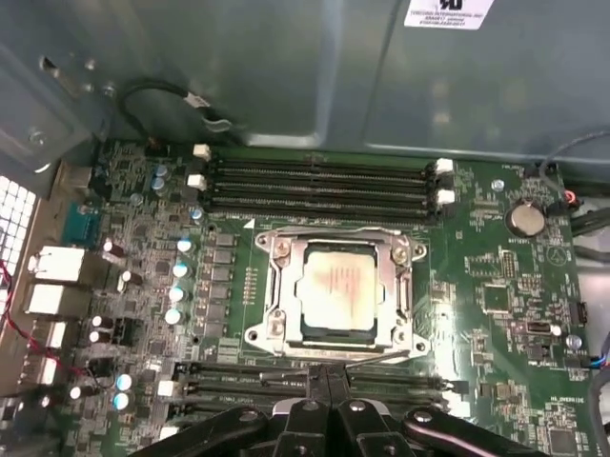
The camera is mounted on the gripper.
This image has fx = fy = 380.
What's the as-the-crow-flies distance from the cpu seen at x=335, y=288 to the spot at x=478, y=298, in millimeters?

around 85mm

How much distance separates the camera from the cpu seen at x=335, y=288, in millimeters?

around 212mm

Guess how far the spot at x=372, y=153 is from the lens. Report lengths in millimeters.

around 247mm

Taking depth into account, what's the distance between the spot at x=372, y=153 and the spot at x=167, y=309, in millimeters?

around 159mm

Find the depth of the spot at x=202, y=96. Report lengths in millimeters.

around 206mm

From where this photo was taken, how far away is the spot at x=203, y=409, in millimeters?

around 198mm

